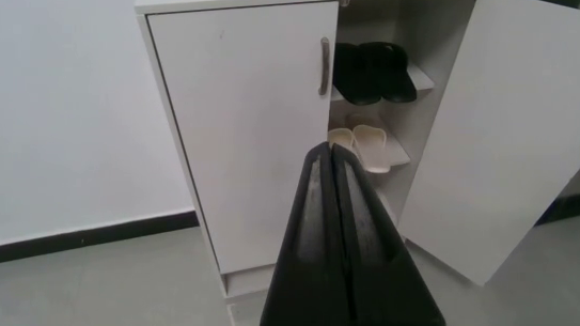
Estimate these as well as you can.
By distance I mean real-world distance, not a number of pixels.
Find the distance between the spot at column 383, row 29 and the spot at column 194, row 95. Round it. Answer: 58 cm
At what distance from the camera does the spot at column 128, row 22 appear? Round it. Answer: 76 cm
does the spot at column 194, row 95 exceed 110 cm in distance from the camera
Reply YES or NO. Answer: NO
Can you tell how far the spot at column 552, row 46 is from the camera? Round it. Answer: 54 cm
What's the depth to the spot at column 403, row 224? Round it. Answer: 100 cm
